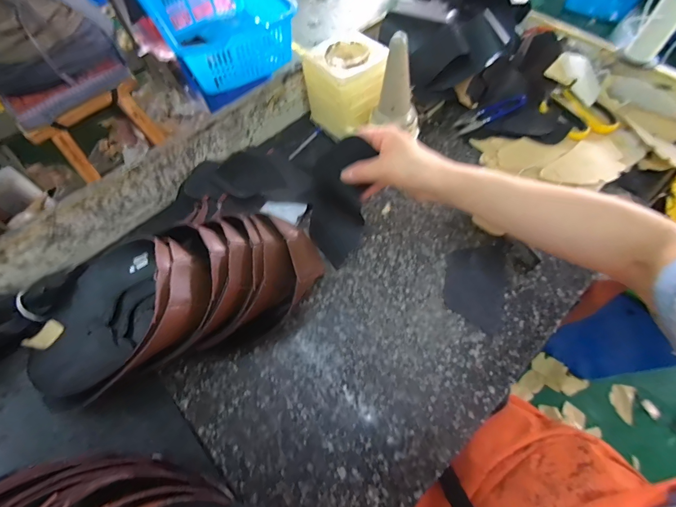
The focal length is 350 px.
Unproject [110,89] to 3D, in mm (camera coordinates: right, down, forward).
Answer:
(-745, -538, 1134)

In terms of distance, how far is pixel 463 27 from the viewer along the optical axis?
547 mm

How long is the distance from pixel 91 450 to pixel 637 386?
143.2cm

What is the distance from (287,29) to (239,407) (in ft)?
3.860

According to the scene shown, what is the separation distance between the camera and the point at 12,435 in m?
0.388

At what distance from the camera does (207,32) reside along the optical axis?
142.9cm

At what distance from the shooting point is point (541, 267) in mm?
459

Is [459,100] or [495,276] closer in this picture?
[495,276]

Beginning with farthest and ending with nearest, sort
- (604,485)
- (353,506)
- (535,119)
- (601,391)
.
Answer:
(601,391), (535,119), (604,485), (353,506)

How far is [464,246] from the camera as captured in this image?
0.484m

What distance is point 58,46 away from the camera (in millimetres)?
987

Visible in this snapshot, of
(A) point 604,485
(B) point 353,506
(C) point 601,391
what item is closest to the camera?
(B) point 353,506

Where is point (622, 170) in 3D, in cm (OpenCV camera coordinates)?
(41.6, -12.2, 50.7)

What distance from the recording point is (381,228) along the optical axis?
50.2cm

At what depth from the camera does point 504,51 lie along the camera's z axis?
0.550 meters

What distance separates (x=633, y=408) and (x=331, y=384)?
1222 millimetres

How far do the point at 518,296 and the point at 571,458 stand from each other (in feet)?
0.678

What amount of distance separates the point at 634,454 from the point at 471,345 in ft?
3.570

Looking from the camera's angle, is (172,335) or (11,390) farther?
(11,390)

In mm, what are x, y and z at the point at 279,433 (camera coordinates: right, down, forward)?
(-64, 200, 383)

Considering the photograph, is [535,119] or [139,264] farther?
[535,119]

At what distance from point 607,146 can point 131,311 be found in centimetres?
71.1

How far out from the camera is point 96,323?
1.402 feet
